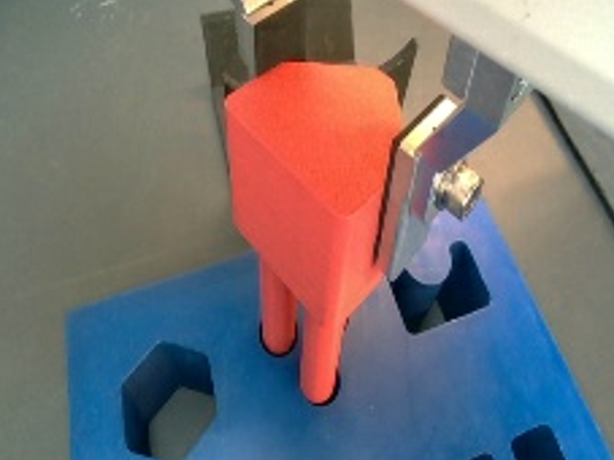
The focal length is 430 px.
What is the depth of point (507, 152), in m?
0.33
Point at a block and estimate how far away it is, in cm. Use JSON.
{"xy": [307, 144], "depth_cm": 12.5}
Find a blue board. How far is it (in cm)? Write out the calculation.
Pixel: (469, 442)
Endpoints: (70, 425), (584, 408)
Span in the image = sqrt((584 - 70)^2 + (425 - 408)^2) = 514 px
Physical span: about 23.5 cm
Distance from the camera = focal length * physical span / span in the image = 430 * 23.5 / 514 = 19.7 cm
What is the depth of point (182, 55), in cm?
34.8
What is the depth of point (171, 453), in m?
0.22
